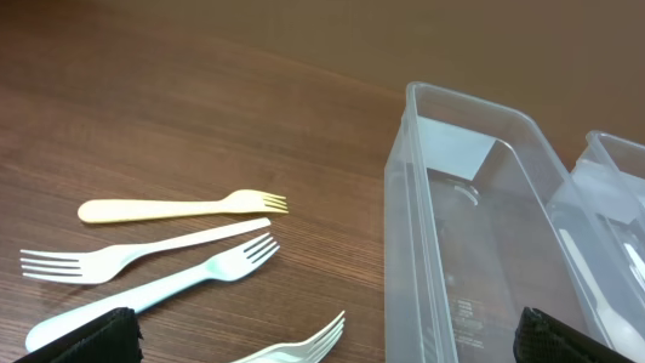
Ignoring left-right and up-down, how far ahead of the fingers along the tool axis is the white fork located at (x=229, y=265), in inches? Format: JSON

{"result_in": 6.3}

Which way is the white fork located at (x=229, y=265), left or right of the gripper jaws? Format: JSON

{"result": "left"}

